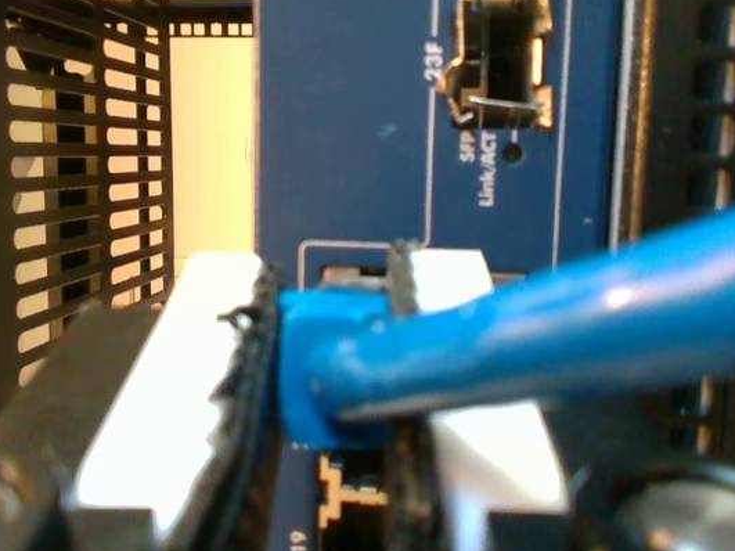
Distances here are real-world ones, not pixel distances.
Input: how far apart the point at x=399, y=0 and the point at x=475, y=425
Output: ~0.054 metres
Input: Range to the point at x=633, y=85?
Output: ~0.094 metres
Input: Find the distance between the point at x=475, y=425 and the camera.
Output: ~0.073 metres
Input: What's the distance to the point at x=175, y=434 from the camera position?
Output: ~0.071 metres
Input: Measured from the camera, is the point at x=164, y=107 farther than the point at x=399, y=0? Yes or no?
Output: Yes
Input: Report the depth value at the point at x=576, y=4.
Output: ~0.100 metres
